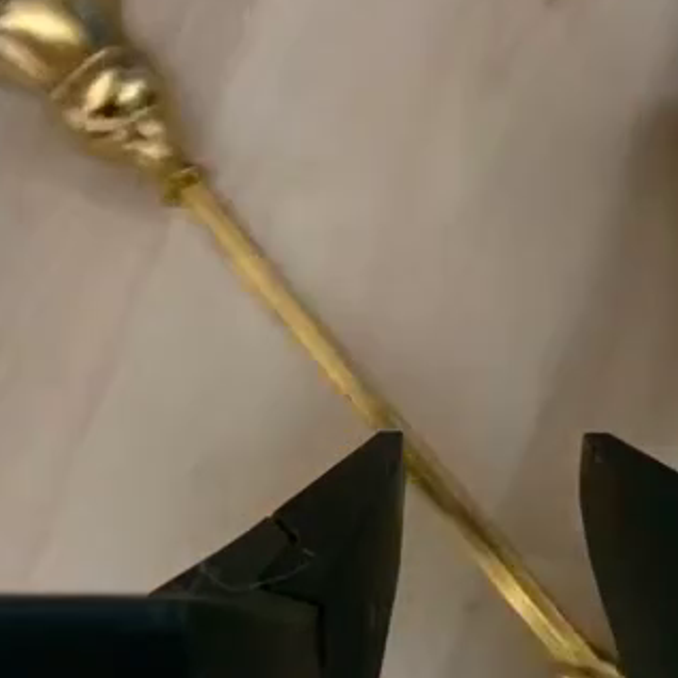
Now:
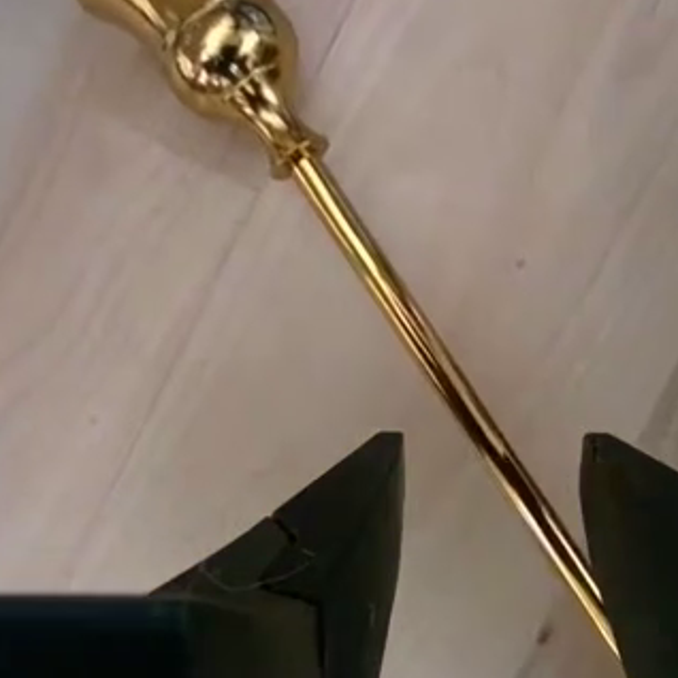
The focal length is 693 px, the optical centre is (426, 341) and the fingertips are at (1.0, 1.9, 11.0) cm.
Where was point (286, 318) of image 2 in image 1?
[198, 335]
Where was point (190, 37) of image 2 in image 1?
[75, 90]
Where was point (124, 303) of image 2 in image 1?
[52, 337]
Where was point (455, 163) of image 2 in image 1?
[338, 182]
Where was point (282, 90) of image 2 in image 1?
[166, 128]
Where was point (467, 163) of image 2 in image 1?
[349, 181]
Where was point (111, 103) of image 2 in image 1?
[28, 165]
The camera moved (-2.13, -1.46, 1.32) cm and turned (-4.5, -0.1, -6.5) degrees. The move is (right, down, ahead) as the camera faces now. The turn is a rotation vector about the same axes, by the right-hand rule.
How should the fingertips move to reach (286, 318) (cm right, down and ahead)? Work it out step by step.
Same point in image 1: (198, 335)
Lens distortion: small
Corrected for the turn = (198, 335) rotated by (4.5, 0.1, 6.5) degrees = (203, 255)
Disparity in x = 203 - 286 = -83 px
Pixels from centre = 203 - 426 = -223 px
Depth = (focal length · move right - pixels from centre · move ahead) / disparity = (693 · (-2.13) - (-223) · 1.32) / (-83) = (-1476.09 - (-294.36)) / (-83) = -1181.73 / (-83) = 14.2 cm
Right of the camera = (x - centre x) · depth / focal length = (286 - 426) · 14.2 / 693 = -2.9 cm
Down from the camera = (y - centre y) · depth / focal length = (318 - 341) · 14.2 / 693 = -0.5 cm
Offset = (right, down, depth) - fingertips = (-2.9, -0.5, 14.2) - (1.0, 1.9, 11.0) = (-3.9, -2.4, 3.2) cm
If I closed now, would that point be between the fingertips? no
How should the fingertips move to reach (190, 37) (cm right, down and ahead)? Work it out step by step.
Same point in image 1: (75, 90)
Lens distortion: small
Corrected for the turn = (75, 90) rotated by (4.5, 0.1, 6.5) degrees = (99, -13)
Disparity in x = 99 - 190 = -91 px
Pixels from centre = 99 - 426 = -327 px
Depth = (focal length · move right - pixels from centre · move ahead) / disparity = (693 · (-2.13) - (-327) · 1.32) / (-91) = (-1476.09 - (-431.64)) / (-91) = -1044.45 / (-91) = 11.5 cm
Right of the camera = (x - centre x) · depth / focal length = (190 - 426) · 11.5 / 693 = -3.9 cm
Down from the camera = (y - centre y) · depth / focal length = (37 - 341) · 11.5 / 693 = -5.0 cm
Offset = (right, down, depth) - fingertips = (-3.9, -5.0, 11.5) - (1.0, 1.9, 11.0) = (-4.9, -6.9, 0.5) cm
If I closed now, would that point be between the fingertips? no
